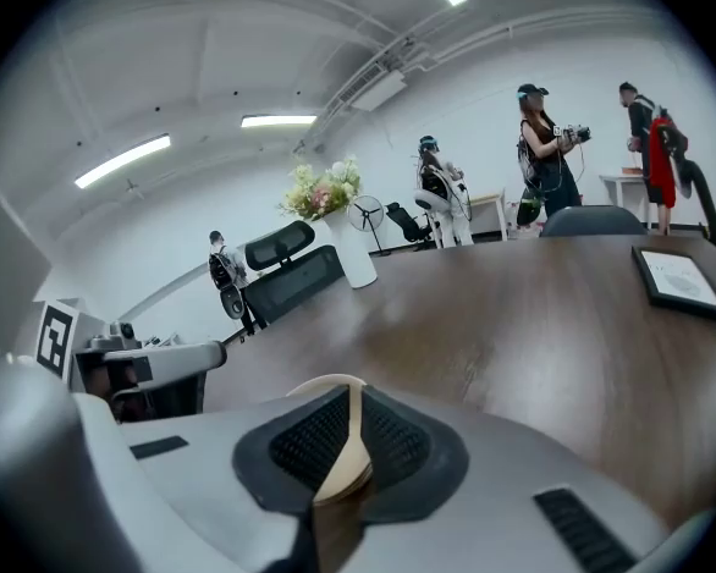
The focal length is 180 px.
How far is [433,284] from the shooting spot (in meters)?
0.389

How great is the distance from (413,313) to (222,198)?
3.706m

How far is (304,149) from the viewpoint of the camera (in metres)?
3.444

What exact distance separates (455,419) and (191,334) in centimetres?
383.7

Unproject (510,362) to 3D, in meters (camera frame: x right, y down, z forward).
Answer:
(0.161, 0.079, 0.153)

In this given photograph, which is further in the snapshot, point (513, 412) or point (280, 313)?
point (280, 313)

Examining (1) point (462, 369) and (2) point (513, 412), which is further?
(1) point (462, 369)

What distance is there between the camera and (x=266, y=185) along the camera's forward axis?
309.0cm

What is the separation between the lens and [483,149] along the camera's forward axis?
6.533 feet

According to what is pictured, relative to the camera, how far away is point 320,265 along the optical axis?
945 millimetres

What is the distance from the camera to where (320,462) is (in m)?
0.068

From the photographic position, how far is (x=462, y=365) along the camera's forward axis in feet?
0.591

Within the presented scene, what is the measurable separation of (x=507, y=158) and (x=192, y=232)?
4.841m

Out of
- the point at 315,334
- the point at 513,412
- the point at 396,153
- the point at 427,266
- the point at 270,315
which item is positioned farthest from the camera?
the point at 396,153

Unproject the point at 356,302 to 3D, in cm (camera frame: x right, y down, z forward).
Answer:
(-0.5, 4.1, 46.7)

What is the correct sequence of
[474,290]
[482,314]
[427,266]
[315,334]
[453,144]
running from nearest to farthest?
[482,314]
[474,290]
[315,334]
[427,266]
[453,144]

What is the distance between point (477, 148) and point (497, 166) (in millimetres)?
399

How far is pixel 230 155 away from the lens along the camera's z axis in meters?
2.392

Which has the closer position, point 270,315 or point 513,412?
point 513,412

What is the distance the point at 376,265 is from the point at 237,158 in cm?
370.6

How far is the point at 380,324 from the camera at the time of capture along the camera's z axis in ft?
1.077

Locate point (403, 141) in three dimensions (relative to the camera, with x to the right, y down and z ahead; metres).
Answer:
(0.780, -2.525, 2.698)

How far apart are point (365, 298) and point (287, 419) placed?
40.0 centimetres
